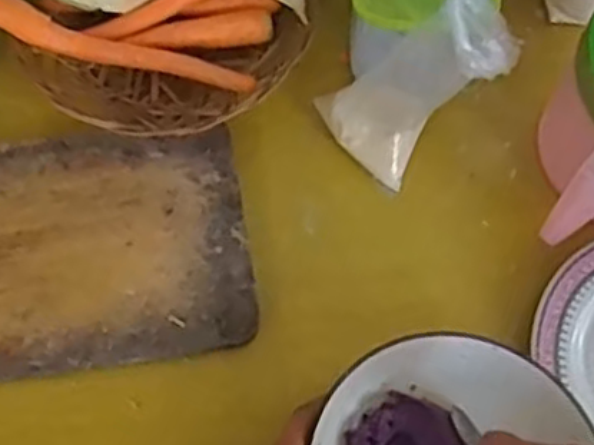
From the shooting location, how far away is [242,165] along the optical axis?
635 mm

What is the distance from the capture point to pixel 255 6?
65.8 cm

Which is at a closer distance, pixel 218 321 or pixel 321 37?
pixel 218 321

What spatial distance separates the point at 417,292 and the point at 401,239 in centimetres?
4.0

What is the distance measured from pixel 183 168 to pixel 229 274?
85 millimetres

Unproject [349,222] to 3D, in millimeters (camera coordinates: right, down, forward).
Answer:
(37, 0, 635)

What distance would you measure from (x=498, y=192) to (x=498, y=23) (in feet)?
0.450

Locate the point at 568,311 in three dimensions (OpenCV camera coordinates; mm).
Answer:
(178, 57, 603)

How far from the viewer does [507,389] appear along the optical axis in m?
0.566

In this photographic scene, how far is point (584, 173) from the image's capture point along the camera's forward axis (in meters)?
0.522

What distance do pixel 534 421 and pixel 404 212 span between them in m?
0.165

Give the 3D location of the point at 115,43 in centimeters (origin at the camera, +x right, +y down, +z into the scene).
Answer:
(-13.4, -13.2, 63.6)

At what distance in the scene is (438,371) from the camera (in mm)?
576

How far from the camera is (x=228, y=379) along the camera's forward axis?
0.586 metres

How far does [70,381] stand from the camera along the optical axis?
57.4cm

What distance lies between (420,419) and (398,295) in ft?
0.297

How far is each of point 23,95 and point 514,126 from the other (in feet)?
1.221

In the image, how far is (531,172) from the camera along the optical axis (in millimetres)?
652

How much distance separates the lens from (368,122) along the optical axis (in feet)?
2.029

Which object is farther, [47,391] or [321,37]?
[321,37]

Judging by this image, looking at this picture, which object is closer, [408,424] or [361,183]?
[408,424]
